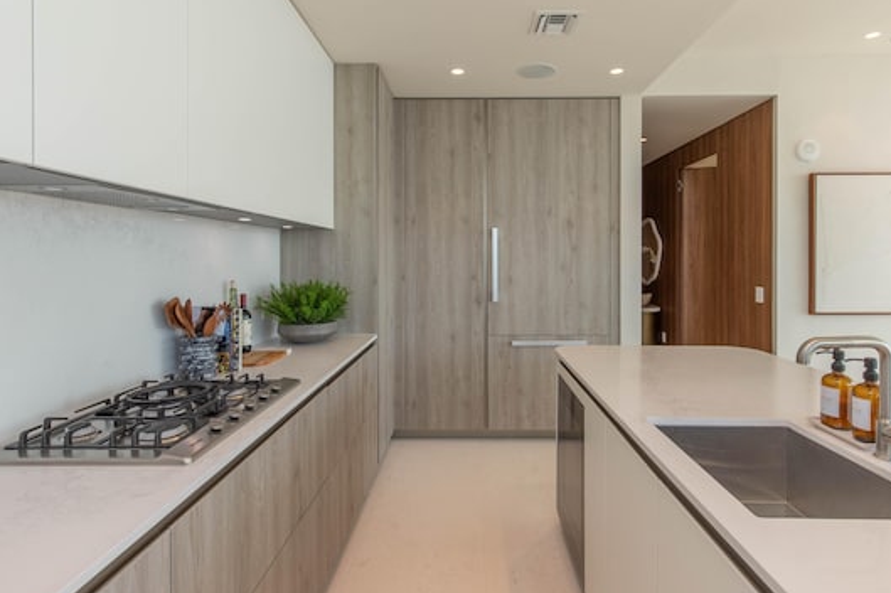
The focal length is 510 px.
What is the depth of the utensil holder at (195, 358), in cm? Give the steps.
Edges: (197, 336), (197, 380)
Actual size ≈ 15.7 cm
Apparent size = 380 − 336 = 44 px
Depth = focal length × actual size ÷ apparent size = 510 × 15.7 ÷ 44 = 182.0 cm
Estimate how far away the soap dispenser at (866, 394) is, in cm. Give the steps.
Edges: (868, 356), (863, 442)
Actual size ≈ 19.8 cm
Apparent size = √((868 − 863)² + (442 − 356)²) = 86 px
Depth = focal length × actual size ÷ apparent size = 510 × 19.8 ÷ 86 = 117.4 cm
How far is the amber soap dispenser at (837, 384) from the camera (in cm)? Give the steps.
Edges: (837, 348), (834, 429)
Actual size ≈ 20.2 cm
Apparent size = √((837 − 834)² + (429 − 348)²) = 81 px
Depth = focal length × actual size ÷ apparent size = 510 × 20.2 ÷ 81 = 127.2 cm
